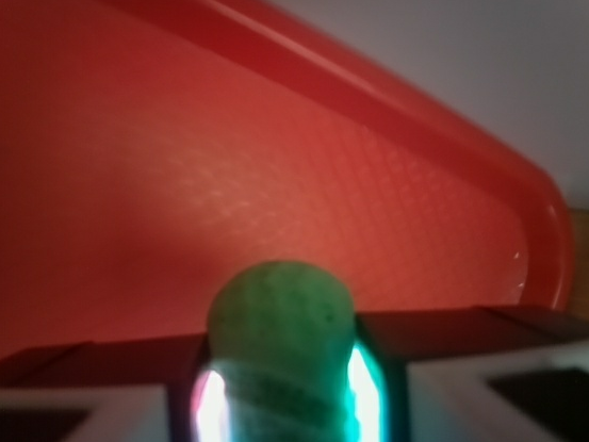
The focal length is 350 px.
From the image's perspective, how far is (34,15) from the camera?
0.115 meters

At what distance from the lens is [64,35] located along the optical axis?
0.120 meters

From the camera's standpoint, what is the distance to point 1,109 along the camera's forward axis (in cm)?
11.6

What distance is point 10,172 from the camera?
0.393ft

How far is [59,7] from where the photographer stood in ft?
0.385

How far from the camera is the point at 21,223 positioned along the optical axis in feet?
0.406

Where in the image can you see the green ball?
(281,354)

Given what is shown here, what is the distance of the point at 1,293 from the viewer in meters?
0.124

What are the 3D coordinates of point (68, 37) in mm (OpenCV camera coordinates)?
(-83, -68, 120)

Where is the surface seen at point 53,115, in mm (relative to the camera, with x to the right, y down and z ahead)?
(-89, -39, 123)

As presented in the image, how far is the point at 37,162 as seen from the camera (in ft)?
0.403
